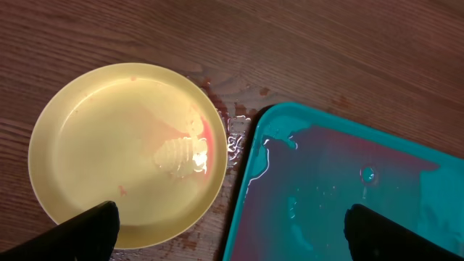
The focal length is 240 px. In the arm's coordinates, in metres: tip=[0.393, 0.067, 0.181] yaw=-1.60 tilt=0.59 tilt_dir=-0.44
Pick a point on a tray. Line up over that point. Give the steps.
Tray: pixel (348, 180)
Spot straight below the gripper: (190, 172)
Error right in the image ≈ 0.218 m
Error up in the image ≈ -0.016 m
Image right, in the arm's axes = (cos(yaw), sin(yaw)) = (cos(-1.60), sin(-1.60)) = (-0.029, -1.000)
Image up, in the arm's axes = (-sin(yaw), cos(yaw)) = (1.000, -0.029)
Move = error right × image right + error up × image up = 0.218 × (-0.029, -1.000) + (-0.016) × (1.000, -0.029) = (-0.022, -0.218) m
Goal = tip + move = (0.393, 0.067) + (-0.022, -0.218) = (0.371, -0.151) m
Length of the move = √((-0.022)² + (-0.218)²) = 0.219 m
Lined up to begin with (within 0.02 m)? 0.219 ≥ 0.02, so no
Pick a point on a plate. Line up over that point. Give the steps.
Plate: pixel (109, 145)
Spot straight below the gripper: (190, 172)
Error right in the image ≈ -0.087 m
Error up in the image ≈ 0.029 m
Image right, in the arm's axes = (cos(yaw), sin(yaw)) = (cos(-1.60), sin(-1.60)) = (-0.029, -1.000)
Image up, in the arm's axes = (-sin(yaw), cos(yaw)) = (1.000, -0.029)
Move = error right × image right + error up × image up = -0.087 × (-0.029, -1.000) + 0.029 × (1.000, -0.029) = (0.032, 0.086) m
Goal = tip + move = (0.393, 0.067) + (0.032, 0.086) = (0.425, 0.153) m
Length of the move = √(0.032² + 0.086²) = 0.092 m
Lined up to begin with (within 0.02 m)? 0.092 ≥ 0.02, so no
